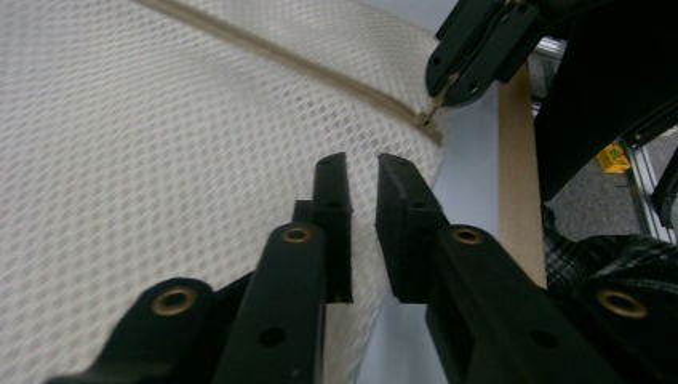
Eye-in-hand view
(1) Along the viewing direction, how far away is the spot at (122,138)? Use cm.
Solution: 11.6 cm
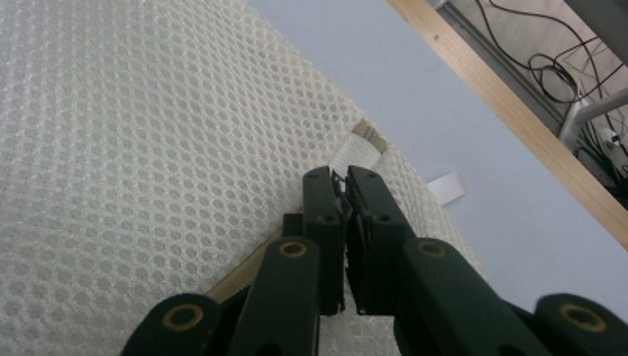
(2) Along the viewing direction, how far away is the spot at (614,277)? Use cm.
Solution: 17.2 cm
